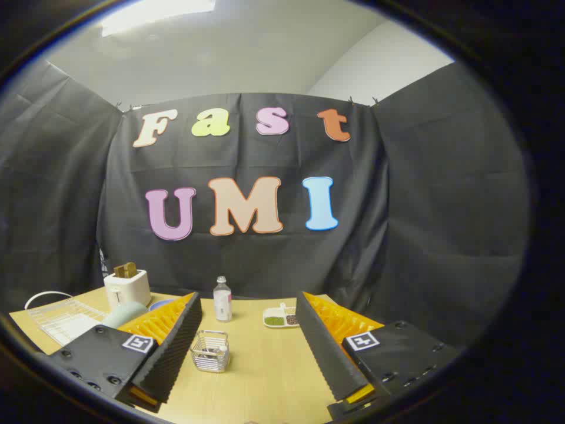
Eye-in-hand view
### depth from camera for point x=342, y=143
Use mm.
1069 mm

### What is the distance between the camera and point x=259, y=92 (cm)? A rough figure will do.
111 cm

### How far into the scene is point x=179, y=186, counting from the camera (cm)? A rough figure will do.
92 cm

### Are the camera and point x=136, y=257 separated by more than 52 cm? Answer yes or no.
yes

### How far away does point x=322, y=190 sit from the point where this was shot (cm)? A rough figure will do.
99 cm

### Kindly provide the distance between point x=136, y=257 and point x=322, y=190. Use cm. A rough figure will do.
112 cm

